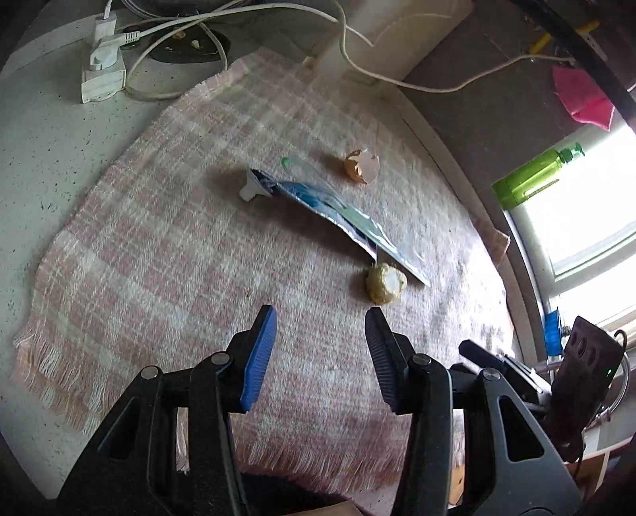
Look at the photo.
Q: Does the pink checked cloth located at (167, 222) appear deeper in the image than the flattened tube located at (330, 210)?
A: no
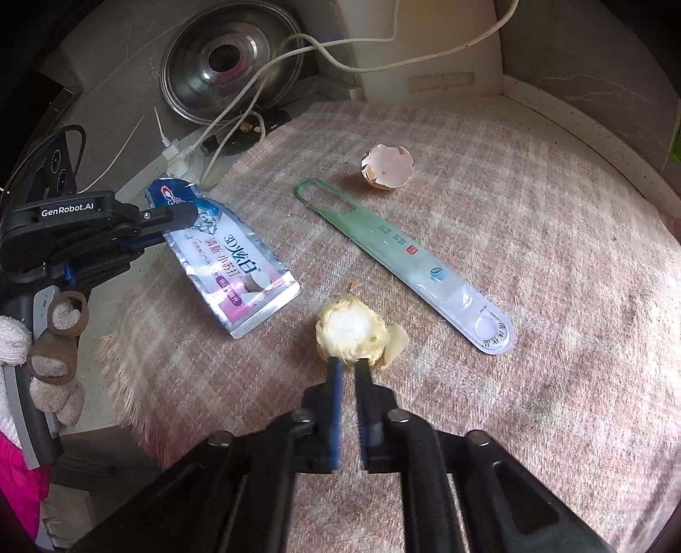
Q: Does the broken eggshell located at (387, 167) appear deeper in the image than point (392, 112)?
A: no
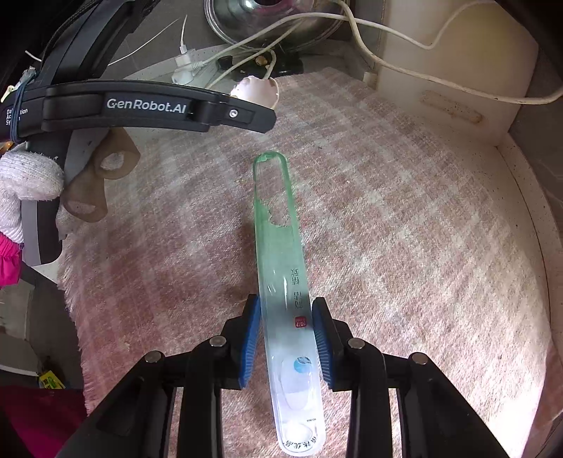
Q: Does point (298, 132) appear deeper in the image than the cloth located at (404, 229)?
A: yes
